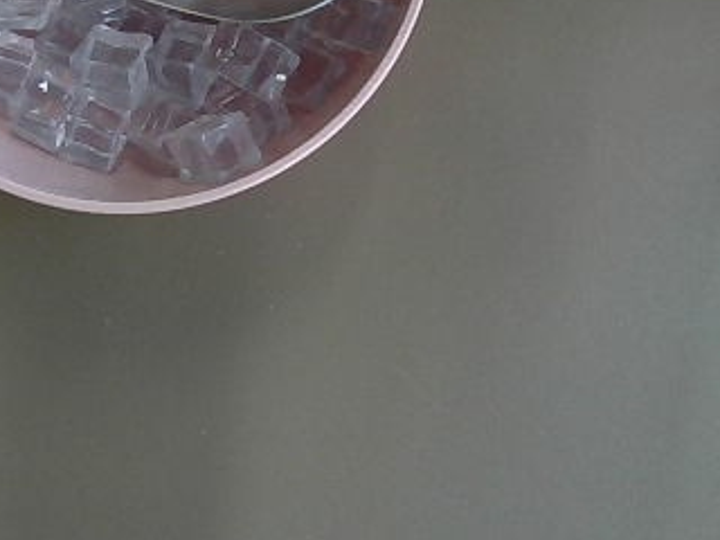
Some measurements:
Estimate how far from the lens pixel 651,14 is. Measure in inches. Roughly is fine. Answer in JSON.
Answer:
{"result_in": 17}
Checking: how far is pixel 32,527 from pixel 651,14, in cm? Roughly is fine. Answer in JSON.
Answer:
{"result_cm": 32}
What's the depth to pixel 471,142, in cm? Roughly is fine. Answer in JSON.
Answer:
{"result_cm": 42}
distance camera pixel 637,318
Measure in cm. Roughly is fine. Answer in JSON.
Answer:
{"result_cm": 43}
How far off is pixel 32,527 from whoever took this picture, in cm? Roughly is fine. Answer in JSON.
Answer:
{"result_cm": 41}
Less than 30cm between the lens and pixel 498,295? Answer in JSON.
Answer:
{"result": false}
